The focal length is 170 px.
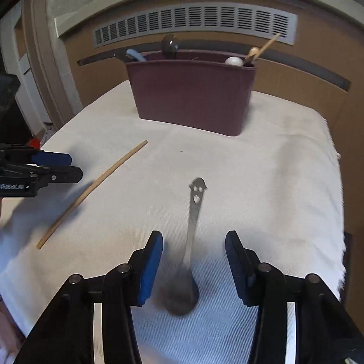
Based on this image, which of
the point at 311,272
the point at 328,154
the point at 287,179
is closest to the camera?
the point at 311,272

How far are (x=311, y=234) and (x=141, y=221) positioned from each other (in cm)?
15.8

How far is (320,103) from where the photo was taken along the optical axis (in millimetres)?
262

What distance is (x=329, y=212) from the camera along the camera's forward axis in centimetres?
12.9

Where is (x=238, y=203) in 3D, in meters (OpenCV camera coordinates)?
(0.053, 0.020, 0.155)

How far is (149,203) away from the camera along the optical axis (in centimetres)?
16.5

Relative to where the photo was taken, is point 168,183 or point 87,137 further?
point 87,137

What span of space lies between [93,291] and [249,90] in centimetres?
22.8

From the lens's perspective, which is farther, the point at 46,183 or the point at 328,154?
the point at 328,154

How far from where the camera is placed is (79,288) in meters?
0.054

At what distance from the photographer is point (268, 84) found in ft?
0.991

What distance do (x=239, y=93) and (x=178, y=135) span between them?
0.325 ft

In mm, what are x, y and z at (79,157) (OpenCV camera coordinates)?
(-154, -37, 224)

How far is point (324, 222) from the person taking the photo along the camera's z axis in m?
0.123

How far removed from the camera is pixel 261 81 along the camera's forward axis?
30.6cm

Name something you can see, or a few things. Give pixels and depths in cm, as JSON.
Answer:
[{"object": "metal spoon", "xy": [188, 252], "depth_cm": 13.2}]

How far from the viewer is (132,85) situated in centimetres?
22.4
